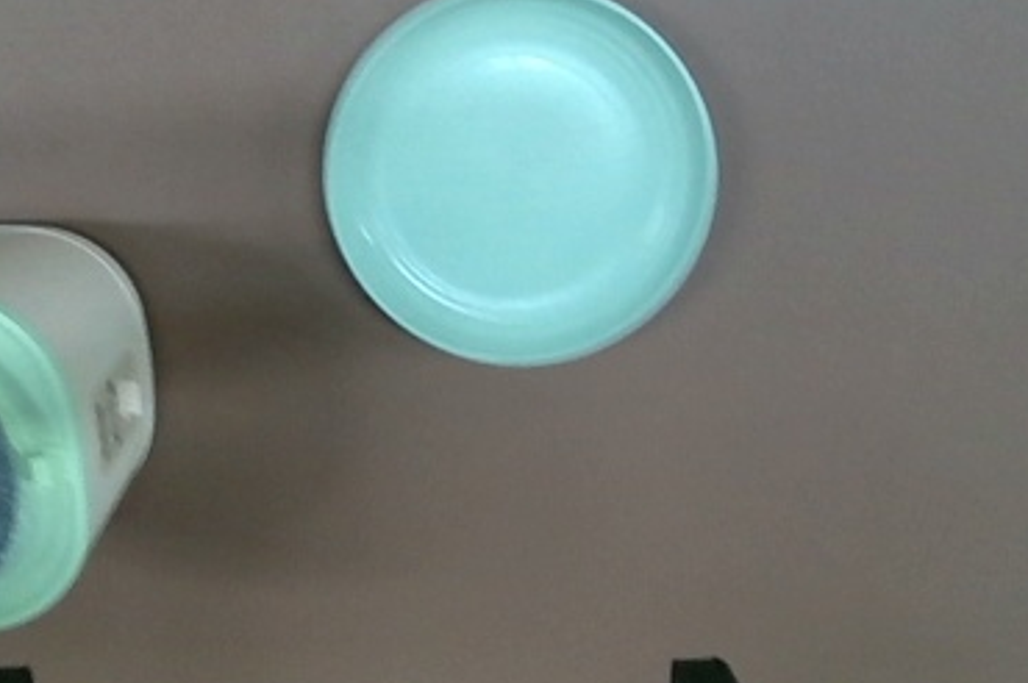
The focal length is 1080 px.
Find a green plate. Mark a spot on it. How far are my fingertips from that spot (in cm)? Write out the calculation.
Where the fingertips would meet: pixel (364, 650), depth ≈ 15.5 cm
Green plate: pixel (520, 142), depth ≈ 56.3 cm
Ahead = object depth - fingertip depth = 56.3 - 15.5 = 40.8 cm
Right of the fingertips ≈ 5.7 cm
Down from the fingertips ≈ -12.7 cm
Distance = √(ahead² + right² + down²) = √(40.8² + 5.7² + (-12.7)²) = 43.1 cm
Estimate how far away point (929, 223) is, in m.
0.575
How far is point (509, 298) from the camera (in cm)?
58.5
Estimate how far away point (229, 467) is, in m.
0.625
